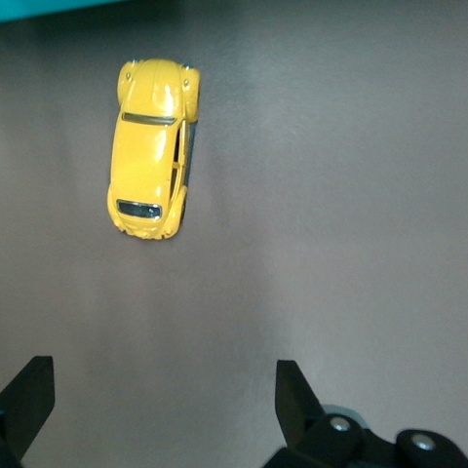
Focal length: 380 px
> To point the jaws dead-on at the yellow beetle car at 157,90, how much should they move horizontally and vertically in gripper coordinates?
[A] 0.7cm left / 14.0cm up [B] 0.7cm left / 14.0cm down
A
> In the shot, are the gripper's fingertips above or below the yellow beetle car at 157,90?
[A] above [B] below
B
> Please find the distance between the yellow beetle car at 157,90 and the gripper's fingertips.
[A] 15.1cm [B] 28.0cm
A
